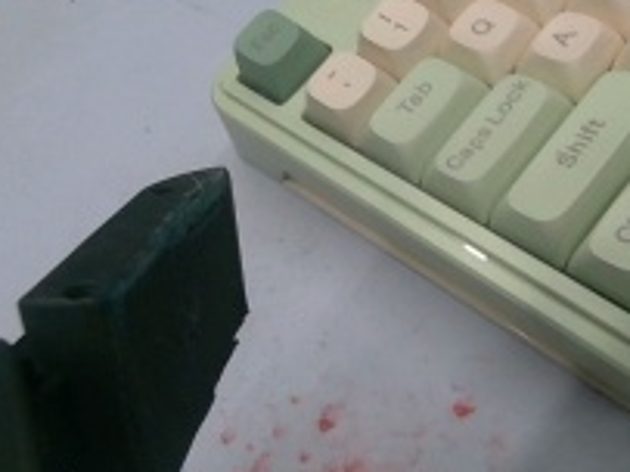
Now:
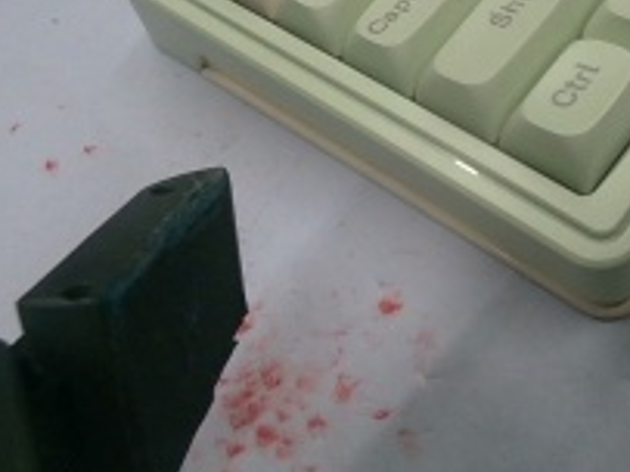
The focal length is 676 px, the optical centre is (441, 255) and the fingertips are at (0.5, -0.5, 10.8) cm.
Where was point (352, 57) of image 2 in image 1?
[430, 186]
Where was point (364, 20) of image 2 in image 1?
[442, 156]
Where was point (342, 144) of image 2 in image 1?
[417, 258]
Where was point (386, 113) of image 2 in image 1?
[458, 235]
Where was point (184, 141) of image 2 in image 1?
[267, 246]
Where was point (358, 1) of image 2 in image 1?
[436, 137]
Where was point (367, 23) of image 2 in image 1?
[445, 158]
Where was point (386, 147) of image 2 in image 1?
[461, 268]
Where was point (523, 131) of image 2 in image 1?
[589, 262]
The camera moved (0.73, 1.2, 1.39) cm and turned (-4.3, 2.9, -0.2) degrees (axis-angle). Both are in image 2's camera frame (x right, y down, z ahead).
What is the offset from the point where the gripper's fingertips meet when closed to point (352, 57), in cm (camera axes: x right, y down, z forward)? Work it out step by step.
In image 1: (430, 186)
Lens distortion: small
Corrected for the turn = (430, 186) rotated by (4.3, -2.9, 0.2) degrees = (396, 134)
Shift in y = 134 − 57 = 77 px
Pixels from centre = 134 − 255 = -121 px
Depth = (focal length × move down − pixels from centre × move ahead) / shift = (676 × 1.2 − (-121) × 1.39) / 77 = (811.2 − (-168.19)) / 77 = 979.39 / 77 = 12.7 cm
Right of the camera = (x − centre x) × depth / focal length = (352 − 441) × 12.7 / 676 = -1.7 cm
Down from the camera = (y − centre y) × depth / focal length = (57 − 255) × 12.7 / 676 = -3.7 cm
Offset = (right, down, depth) − fingertips = (-1.7, -3.7, 12.7) − (0.5, -0.5, 10.8) = (-2.2, -3.2, 1.9) cm
Is that point where the fingertips would close? no
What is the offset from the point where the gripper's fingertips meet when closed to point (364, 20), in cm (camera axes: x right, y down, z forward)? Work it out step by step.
In image 1: (442, 156)
Lens distortion: small
Corrected for the turn = (442, 156) rotated by (4.3, -2.9, 0.2) degrees = (408, 103)
Shift in y = 103 − 20 = 83 px
Pixels from centre = 103 − 255 = -152 px
Depth = (focal length × move down − pixels from centre × move ahead) / shift = (676 × 1.2 − (-152) × 1.39) / 83 = (811.2 − (-211.28)) / 83 = 1022.48 / 83 = 12.3 cm
Right of the camera = (x − centre x) × depth / focal length = (364 − 441) × 12.3 / 676 = -1.4 cm
Down from the camera = (y − centre y) × depth / focal length = (20 − 255) × 12.3 / 676 = -4.3 cm
Offset = (right, down, depth) − fingertips = (-1.4, -4.3, 12.3) − (0.5, -0.5, 10.8) = (-1.9, -3.8, 1.5) cm
Is that point where the fingertips would close? no
